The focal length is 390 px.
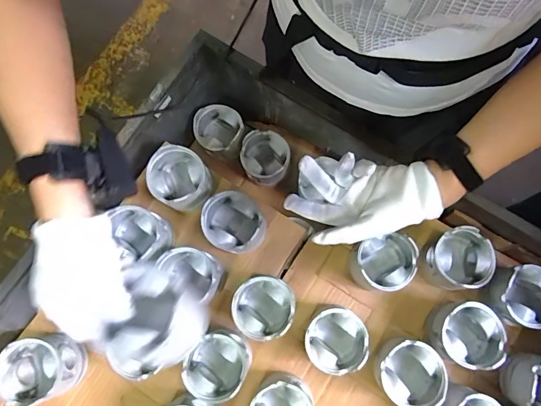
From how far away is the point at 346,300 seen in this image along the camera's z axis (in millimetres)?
647

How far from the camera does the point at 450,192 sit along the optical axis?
42.0cm

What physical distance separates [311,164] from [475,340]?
392mm

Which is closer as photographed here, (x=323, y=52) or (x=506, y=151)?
(x=506, y=151)

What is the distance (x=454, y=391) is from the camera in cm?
54.4

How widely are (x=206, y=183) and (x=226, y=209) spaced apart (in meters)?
0.053

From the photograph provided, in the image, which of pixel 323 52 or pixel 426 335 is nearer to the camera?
pixel 323 52

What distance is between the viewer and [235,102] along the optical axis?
79.2 cm

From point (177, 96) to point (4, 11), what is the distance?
14.41 inches

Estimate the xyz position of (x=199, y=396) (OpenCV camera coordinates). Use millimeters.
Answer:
(-100, 277, 567)

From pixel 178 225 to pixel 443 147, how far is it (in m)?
0.450

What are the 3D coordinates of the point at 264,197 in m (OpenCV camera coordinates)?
(-0.010, -0.012, 0.799)

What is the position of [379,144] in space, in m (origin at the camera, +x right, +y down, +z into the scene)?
(0.169, -0.090, 0.590)

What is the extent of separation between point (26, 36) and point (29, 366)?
0.502 metres

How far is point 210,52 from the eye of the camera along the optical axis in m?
0.669

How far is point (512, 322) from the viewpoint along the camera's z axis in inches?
22.18

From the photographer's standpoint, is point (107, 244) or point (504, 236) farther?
point (504, 236)

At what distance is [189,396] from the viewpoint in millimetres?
590

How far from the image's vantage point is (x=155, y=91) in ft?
2.133

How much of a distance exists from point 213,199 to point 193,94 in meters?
0.227

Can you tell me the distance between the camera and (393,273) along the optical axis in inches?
22.79

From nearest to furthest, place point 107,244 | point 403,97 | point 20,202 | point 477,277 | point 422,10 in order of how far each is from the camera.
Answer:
1. point 422,10
2. point 107,244
3. point 403,97
4. point 477,277
5. point 20,202

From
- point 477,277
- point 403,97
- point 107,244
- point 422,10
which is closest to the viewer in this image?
point 422,10
